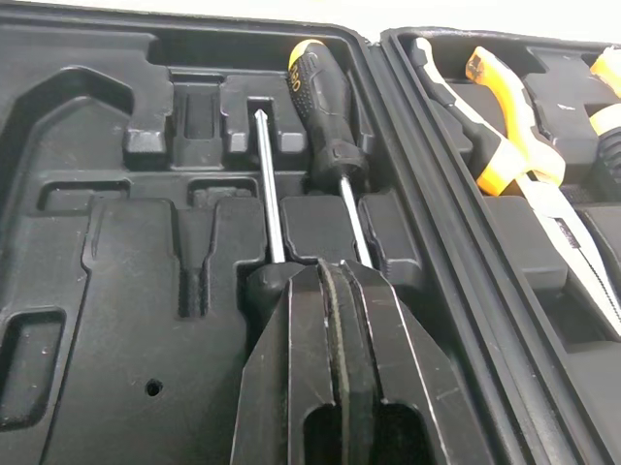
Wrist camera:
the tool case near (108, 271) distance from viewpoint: 103 mm
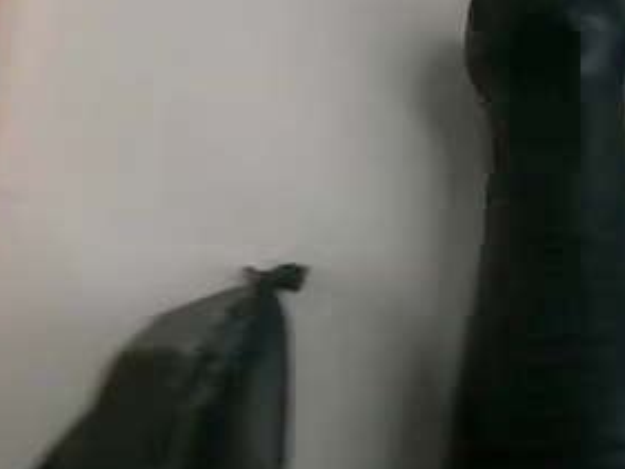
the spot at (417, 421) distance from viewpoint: 93 mm
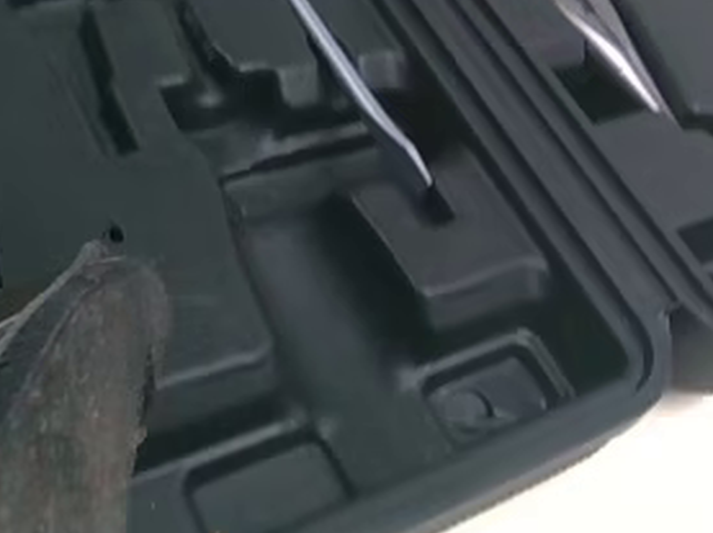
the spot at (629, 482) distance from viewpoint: 178 mm
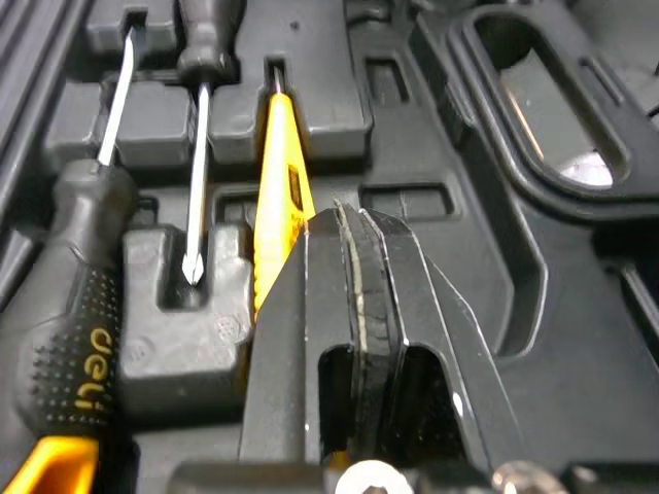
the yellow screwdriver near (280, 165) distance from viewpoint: 106 mm
